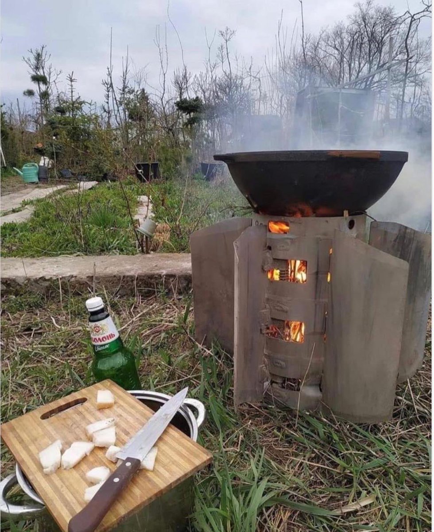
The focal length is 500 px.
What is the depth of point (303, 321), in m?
0.976
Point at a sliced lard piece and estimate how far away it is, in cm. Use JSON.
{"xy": [51, 457], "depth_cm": 67.6}
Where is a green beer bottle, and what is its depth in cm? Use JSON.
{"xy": [110, 349], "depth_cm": 93.0}
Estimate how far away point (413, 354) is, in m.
1.082
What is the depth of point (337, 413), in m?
0.979
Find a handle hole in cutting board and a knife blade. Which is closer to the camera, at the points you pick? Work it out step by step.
Handle hole in cutting board: pixel (63, 408), depth ≈ 80.7 cm
Knife blade: pixel (152, 428), depth ≈ 71.2 cm
Compare the depths: 71.2 < 80.7
Closer: knife blade
